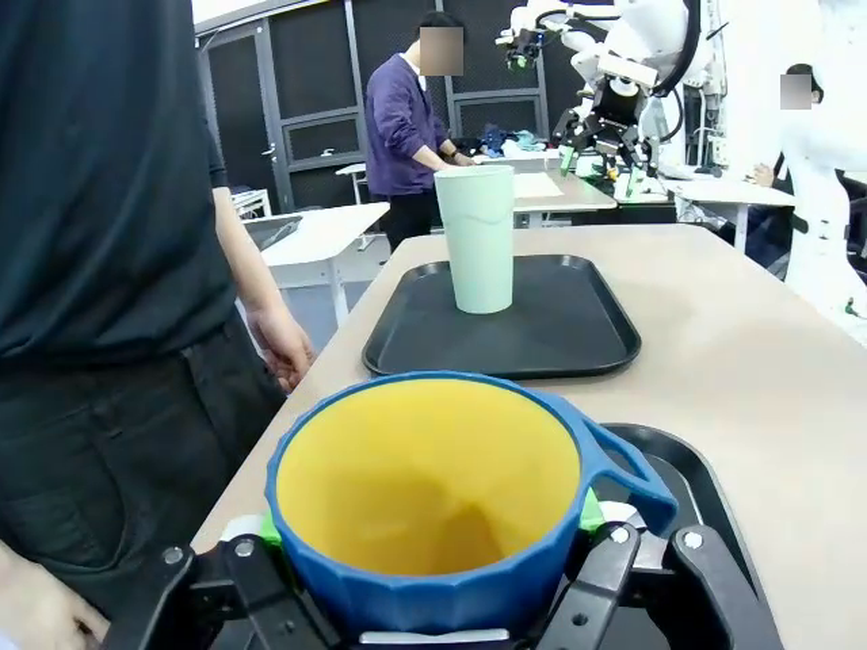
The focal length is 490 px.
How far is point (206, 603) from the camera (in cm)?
8.7
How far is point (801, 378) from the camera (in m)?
0.349
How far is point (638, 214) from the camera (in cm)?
171.6
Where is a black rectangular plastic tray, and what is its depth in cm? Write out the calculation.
Position in the image: (564, 328)
Endpoints: (381, 316), (627, 316)
Size in the image = 627 - 381 = 246 px
True size ≈ 26.7 cm
Distance = focal length · true size / size in the image = 490 · 26.7 / 246 = 53.2 cm
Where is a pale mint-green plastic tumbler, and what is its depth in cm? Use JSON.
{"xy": [477, 195], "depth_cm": 48.7}
